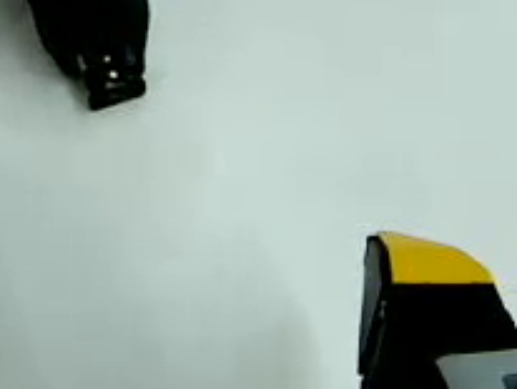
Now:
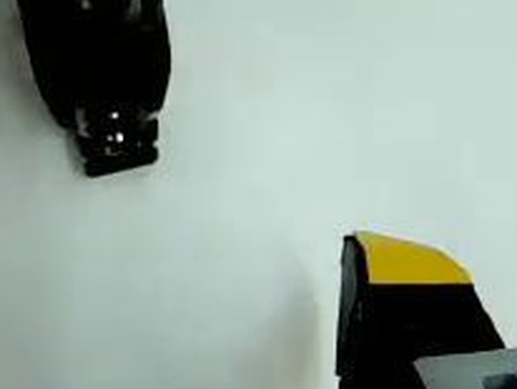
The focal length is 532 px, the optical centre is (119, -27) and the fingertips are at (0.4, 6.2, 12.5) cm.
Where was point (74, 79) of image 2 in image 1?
[75, 30]
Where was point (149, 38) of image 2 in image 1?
out of view
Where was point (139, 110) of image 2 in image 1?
[127, 53]
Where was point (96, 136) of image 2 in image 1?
[95, 74]
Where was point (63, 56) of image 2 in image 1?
[62, 10]
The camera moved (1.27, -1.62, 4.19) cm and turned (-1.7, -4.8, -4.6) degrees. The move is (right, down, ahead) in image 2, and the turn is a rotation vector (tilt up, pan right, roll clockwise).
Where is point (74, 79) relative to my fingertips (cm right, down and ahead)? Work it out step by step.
Same point in image 1: (75, 30)
Lens distortion: small
Without the rotation = (75, 30) rotated by (1.7, 4.8, 4.6) degrees = (116, 12)
Disparity in y = 12 - 79 = -67 px
Pixels from centre = 12 - (-27) = 39 px
Depth = (focal length · move down - pixels from centre · move ahead) / disparity = (532 · (-1.62) - 39 · 4.19) / (-67) = (-861.84 - 163.41) / (-67) = -1025.25 / (-67) = 15.3 cm
Right of the camera = (x - centre x) · depth / focal length = (74 - 119) · 15.3 / 532 = -1.3 cm
Down from the camera = (y - centre y) · depth / focal length = (79 - (-27)) · 15.3 / 532 = 3.0 cm
Offset = (right, down, depth) - fingertips = (-1.3, 3.0, 15.3) - (0.4, 6.2, 12.5) = (-1.7, -3.2, 2.8) cm
Between the fingers? no
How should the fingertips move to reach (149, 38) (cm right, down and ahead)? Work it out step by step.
Same point in image 1: out of view, so can't triangulate
Depth by eye ≈ 16.0 cm
Right of the camera = (x - centre x) · depth / focal length = (149 - 119) · 16.0 / 532 = 0.9 cm
Down from the camera = (y - centre y) · depth / focal length = (38 - (-27)) · 16.0 / 532 = 2.0 cm
Offset = (right, down, depth) - fingertips = (0.9, 2.0, 16.0) - (0.4, 6.2, 12.5) = (0.5, -4.2, 3.5) cm
Between the fingers? no
